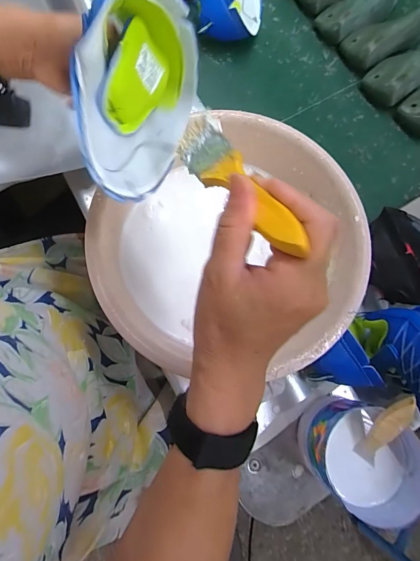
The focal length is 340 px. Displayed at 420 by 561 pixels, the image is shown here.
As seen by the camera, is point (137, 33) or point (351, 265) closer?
point (137, 33)

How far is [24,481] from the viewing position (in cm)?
21.4

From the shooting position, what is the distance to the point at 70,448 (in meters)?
0.288

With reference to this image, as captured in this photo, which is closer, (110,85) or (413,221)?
(110,85)

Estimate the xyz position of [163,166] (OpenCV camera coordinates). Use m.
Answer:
(-0.044, -0.107, 0.306)

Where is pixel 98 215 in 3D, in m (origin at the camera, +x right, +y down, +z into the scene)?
(-0.126, -0.075, 0.367)

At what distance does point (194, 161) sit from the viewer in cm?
25.4

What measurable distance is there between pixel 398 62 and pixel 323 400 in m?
0.574

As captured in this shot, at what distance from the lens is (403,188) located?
58.3 centimetres

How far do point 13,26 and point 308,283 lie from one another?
1.012ft

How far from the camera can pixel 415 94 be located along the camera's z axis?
599mm

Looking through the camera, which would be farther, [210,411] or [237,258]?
[210,411]

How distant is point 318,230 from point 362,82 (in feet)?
1.920

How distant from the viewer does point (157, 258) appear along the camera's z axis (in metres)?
0.443

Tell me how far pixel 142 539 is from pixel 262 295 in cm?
19.7

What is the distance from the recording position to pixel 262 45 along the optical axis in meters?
0.608

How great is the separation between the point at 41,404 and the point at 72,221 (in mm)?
409

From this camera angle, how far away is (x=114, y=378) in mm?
445

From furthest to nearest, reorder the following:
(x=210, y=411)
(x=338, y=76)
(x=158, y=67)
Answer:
(x=338, y=76) > (x=158, y=67) > (x=210, y=411)

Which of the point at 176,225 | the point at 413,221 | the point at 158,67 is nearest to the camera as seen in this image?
the point at 158,67

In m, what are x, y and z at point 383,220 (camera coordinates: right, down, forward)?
(0.229, -0.083, 0.470)

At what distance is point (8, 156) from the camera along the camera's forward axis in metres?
0.481

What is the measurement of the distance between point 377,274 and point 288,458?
0.847ft
